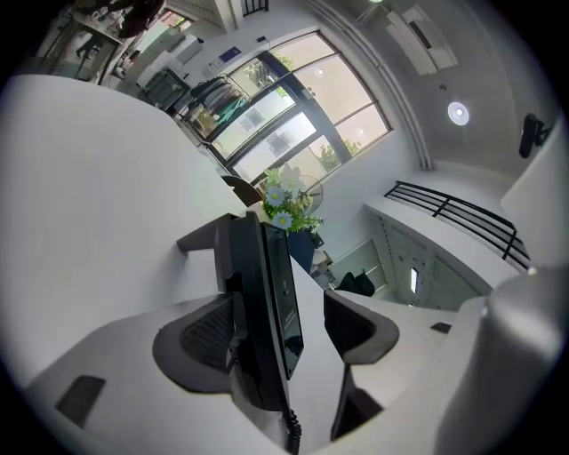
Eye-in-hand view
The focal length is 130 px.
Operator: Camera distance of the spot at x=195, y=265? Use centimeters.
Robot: 16.5 cm
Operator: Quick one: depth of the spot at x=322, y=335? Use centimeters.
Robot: 33.2 cm
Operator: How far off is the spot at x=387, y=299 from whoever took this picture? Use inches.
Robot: 175.4 in
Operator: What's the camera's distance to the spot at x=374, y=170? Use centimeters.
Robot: 292.2 cm
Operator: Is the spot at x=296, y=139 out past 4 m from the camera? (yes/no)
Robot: no
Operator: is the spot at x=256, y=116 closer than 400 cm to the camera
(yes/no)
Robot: yes
